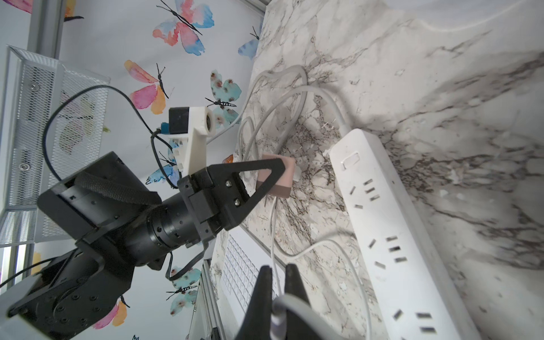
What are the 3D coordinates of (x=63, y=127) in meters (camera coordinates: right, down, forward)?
(-0.417, -0.076, 0.377)

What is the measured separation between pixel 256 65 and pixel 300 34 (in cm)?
18.2

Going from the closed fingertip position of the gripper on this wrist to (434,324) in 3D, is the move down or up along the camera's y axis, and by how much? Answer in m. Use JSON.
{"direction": "down", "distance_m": 0.031}

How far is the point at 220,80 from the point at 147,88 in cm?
18.3

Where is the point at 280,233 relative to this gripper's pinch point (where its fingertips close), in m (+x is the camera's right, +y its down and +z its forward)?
(0.010, 0.041, 0.192)

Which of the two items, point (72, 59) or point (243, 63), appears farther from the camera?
point (243, 63)

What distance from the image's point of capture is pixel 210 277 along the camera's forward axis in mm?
543

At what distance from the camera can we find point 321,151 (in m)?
0.24

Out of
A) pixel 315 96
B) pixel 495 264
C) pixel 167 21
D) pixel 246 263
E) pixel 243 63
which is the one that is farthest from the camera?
pixel 243 63

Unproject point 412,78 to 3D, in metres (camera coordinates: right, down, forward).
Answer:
(0.117, -0.071, 0.160)

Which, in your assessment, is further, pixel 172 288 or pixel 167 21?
pixel 172 288

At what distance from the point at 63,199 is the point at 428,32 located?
331mm

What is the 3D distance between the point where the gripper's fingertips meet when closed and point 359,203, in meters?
0.10

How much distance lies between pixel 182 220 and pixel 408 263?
7.50 inches

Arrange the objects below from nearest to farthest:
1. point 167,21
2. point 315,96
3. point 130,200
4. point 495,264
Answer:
point 495,264
point 130,200
point 315,96
point 167,21

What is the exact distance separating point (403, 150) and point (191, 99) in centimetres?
51.1

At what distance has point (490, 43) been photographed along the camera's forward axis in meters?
0.12

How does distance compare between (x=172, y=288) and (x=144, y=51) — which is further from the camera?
(x=172, y=288)

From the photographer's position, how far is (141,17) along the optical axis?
1.404 feet

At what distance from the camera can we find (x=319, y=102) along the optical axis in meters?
0.26

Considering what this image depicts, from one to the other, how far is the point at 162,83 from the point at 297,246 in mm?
482

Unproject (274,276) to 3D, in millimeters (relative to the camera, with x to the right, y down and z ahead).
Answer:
(2, 146, 277)

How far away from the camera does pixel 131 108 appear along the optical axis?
45.5 centimetres

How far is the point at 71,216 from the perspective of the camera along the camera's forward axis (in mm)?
166

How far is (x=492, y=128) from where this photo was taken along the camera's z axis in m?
0.12

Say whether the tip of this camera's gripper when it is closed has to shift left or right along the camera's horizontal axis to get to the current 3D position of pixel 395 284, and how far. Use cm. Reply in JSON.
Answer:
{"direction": "right", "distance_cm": 8.0}

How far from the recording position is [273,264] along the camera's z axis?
27.8cm
